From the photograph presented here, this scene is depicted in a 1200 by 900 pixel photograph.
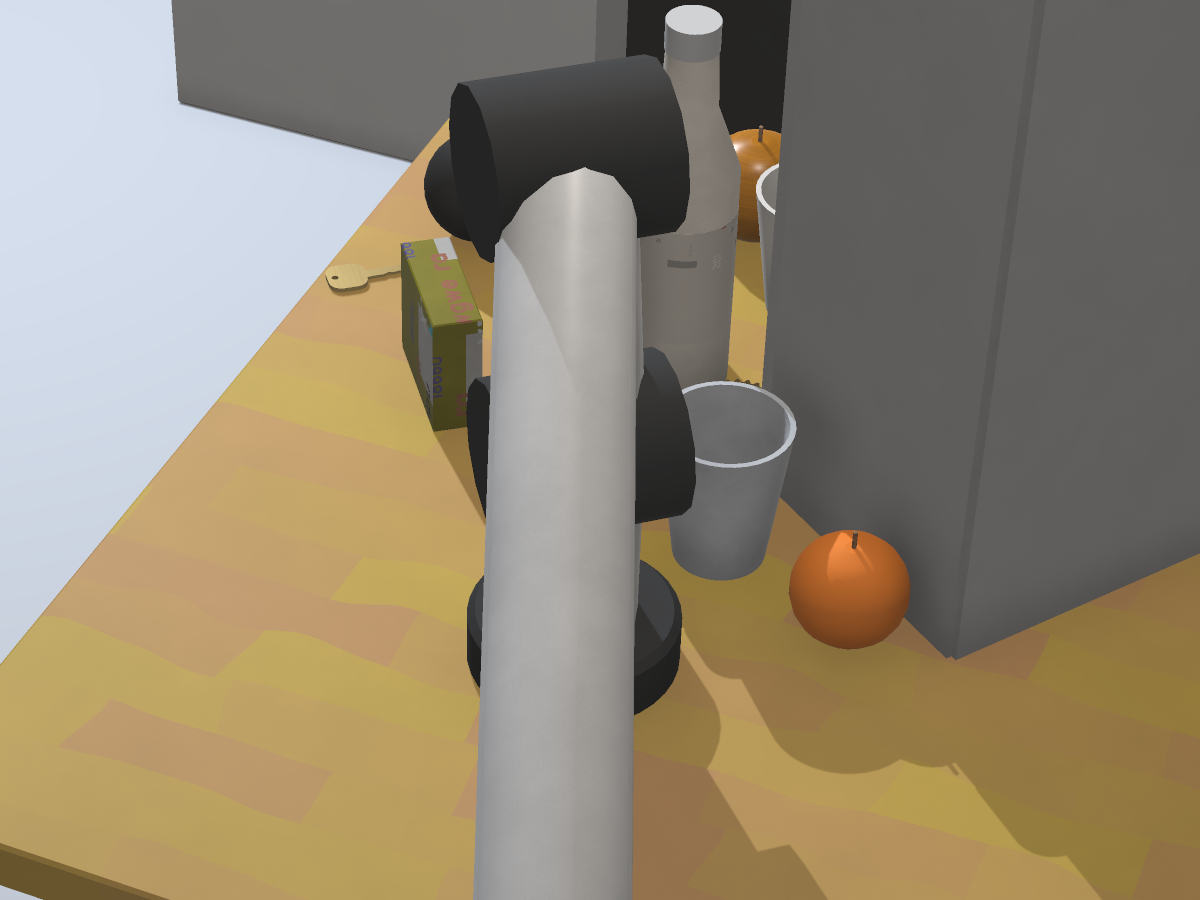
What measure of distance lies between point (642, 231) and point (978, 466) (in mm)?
217

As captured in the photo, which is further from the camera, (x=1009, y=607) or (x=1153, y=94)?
(x=1009, y=607)

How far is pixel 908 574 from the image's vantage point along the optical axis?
1593 millimetres

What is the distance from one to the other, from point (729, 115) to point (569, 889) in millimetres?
1182

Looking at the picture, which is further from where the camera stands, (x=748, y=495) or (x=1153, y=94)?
(x=748, y=495)

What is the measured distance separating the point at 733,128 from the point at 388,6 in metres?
1.187

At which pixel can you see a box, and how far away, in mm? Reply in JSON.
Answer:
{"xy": [440, 330], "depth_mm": 1675}

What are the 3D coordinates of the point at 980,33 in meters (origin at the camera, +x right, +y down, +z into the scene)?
(0.170, -0.186, 1.385)

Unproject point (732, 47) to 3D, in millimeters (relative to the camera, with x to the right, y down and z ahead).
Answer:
(97, -295, 2274)

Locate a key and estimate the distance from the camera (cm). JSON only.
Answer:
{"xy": [355, 276], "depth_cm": 182.5}

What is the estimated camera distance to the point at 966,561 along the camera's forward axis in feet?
5.074

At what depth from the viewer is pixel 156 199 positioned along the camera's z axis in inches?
136.91

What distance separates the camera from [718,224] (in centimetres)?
167.7

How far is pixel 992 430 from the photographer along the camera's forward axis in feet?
4.902

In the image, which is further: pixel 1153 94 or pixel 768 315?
pixel 768 315

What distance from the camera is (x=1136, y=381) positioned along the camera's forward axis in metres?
1.537

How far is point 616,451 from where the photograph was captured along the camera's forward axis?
132.0 centimetres

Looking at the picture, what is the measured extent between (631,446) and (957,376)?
0.226 metres

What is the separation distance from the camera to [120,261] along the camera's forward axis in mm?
3384
